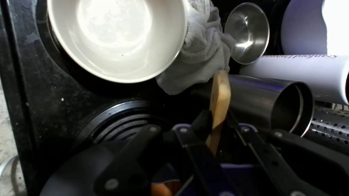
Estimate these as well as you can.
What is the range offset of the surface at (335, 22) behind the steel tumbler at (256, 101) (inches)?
3.5 inches.

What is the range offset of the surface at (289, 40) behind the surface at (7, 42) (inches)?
6.5 inches.

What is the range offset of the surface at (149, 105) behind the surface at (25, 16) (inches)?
3.8 inches.

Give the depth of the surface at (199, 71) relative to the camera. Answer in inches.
11.8 inches.

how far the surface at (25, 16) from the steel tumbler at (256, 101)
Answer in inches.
12.3 inches.

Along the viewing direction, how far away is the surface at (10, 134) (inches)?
12.3 inches.

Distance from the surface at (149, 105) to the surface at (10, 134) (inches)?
8.7 inches.

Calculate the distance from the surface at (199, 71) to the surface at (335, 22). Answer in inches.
9.5 inches.

